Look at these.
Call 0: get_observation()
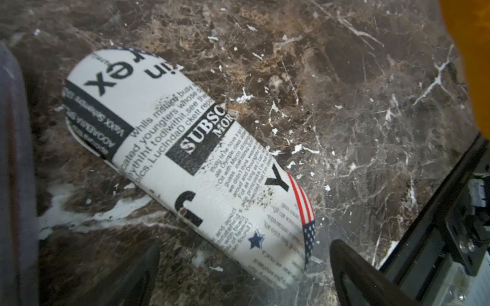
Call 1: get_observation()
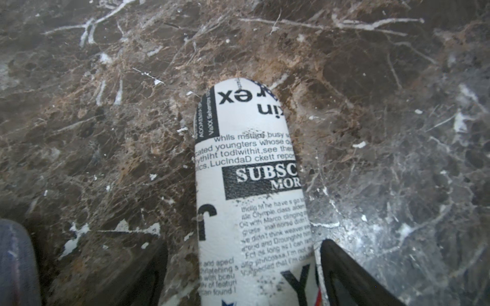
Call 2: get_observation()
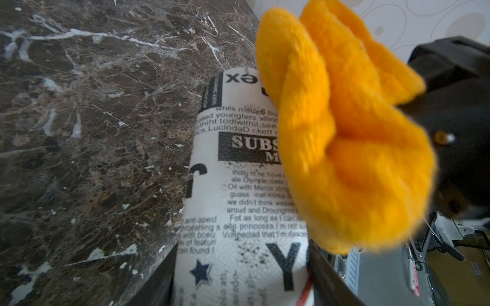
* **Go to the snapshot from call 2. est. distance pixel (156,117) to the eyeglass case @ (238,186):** 0.169 metres
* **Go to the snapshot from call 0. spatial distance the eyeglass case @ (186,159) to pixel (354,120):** 0.183 metres
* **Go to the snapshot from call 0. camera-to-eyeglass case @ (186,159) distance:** 0.081 metres
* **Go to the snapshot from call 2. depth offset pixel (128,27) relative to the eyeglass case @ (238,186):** 0.147 metres
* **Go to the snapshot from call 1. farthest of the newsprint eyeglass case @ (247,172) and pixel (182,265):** pixel (182,265)
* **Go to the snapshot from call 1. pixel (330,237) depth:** 0.114 metres
